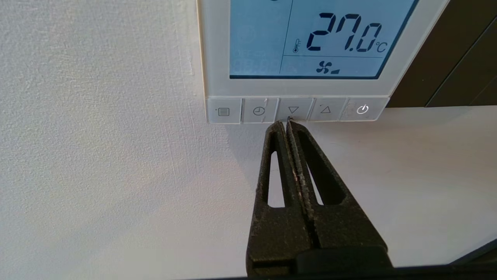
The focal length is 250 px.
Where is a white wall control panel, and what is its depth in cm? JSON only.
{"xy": [218, 47], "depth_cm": 8.8}
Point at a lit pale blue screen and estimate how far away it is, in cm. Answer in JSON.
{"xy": [322, 39], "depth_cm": 9.0}
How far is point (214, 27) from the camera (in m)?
0.084
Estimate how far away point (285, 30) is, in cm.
8.6
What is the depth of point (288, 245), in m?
0.071
